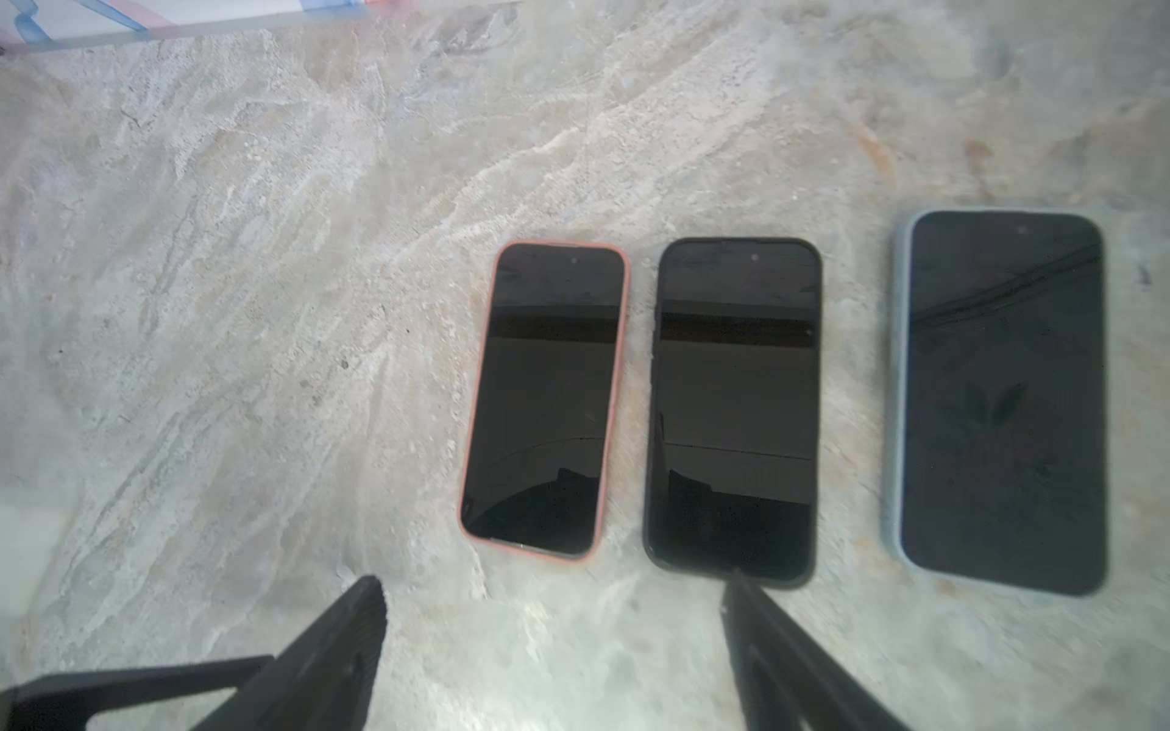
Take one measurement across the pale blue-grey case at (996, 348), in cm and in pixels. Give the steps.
Physical size ≈ 14.6 cm
Edges: (996, 209), (996, 583)
Size in the image = 583 - 209 = 374 px
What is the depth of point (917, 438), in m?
0.173
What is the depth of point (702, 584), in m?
0.193
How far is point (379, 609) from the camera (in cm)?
9.2
